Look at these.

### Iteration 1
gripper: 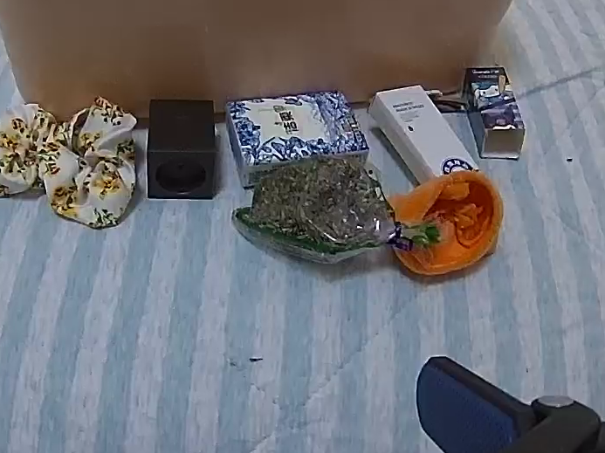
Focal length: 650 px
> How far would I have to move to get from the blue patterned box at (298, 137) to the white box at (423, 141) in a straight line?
approximately 6.4 cm

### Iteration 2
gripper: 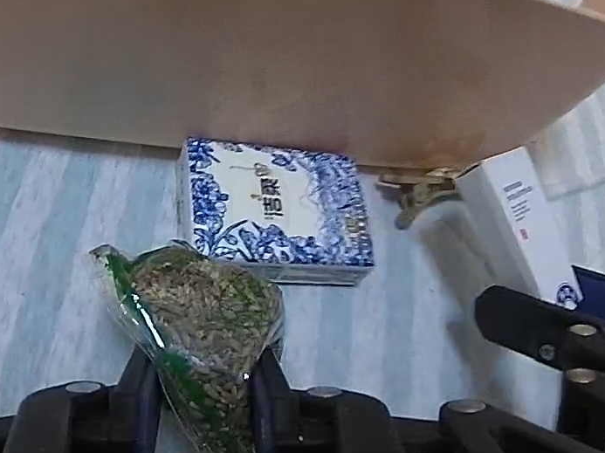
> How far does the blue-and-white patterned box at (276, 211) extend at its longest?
approximately 6.4 cm
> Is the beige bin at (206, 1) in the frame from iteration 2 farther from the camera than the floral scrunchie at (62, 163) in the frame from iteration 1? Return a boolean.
false
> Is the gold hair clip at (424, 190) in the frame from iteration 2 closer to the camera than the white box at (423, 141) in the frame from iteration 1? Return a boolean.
true
